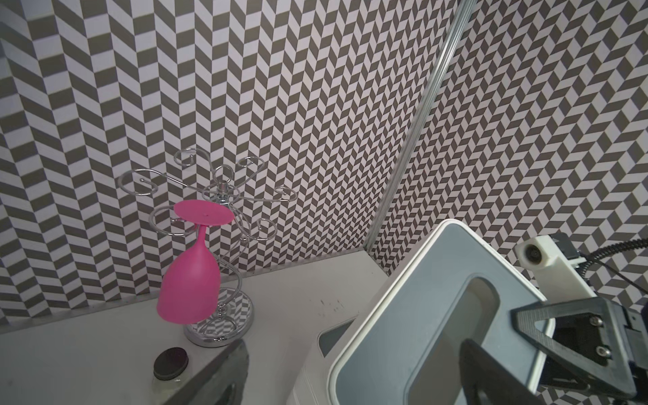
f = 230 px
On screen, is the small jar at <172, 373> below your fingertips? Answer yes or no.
yes
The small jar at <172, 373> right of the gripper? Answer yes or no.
no
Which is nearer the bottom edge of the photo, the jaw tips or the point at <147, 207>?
the jaw tips
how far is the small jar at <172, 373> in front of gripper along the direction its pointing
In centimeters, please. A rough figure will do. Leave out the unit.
15
